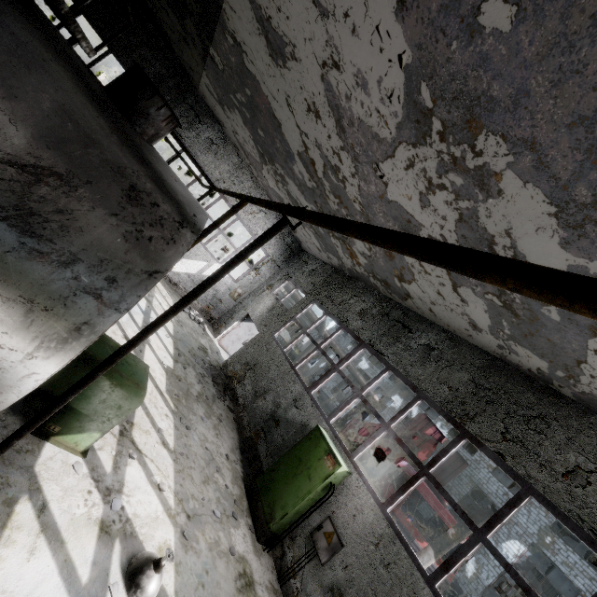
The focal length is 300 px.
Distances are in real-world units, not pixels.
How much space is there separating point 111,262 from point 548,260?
5.27m

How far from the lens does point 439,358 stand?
7895mm

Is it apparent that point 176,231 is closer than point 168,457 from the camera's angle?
Yes

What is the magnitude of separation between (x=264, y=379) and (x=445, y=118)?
31.5 ft

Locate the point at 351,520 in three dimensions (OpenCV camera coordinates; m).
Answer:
(1.12, 4.72, 6.36)

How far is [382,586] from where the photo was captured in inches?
210

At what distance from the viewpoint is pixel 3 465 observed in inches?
138

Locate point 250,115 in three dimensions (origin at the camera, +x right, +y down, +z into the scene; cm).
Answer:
(-156, -594, 967)

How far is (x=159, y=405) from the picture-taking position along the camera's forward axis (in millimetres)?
7082

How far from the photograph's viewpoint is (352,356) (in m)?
9.66

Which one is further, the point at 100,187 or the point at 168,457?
the point at 168,457

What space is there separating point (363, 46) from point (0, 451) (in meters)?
6.82

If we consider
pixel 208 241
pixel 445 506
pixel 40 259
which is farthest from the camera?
pixel 208 241

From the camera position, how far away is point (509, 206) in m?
4.00

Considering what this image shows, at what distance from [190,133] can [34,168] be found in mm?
13399

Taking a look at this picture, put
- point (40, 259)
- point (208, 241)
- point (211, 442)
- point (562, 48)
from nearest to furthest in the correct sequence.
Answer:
point (40, 259), point (562, 48), point (211, 442), point (208, 241)

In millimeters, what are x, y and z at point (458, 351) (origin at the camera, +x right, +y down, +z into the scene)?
(4158, 1370, 7758)

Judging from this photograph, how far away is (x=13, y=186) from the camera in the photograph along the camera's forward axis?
7.24 feet

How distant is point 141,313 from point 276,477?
6598 mm

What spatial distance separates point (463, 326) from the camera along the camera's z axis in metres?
7.50

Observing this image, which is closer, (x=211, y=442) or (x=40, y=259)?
(x=40, y=259)

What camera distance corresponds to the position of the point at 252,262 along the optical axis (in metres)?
18.8

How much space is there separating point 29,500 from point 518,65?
275 inches
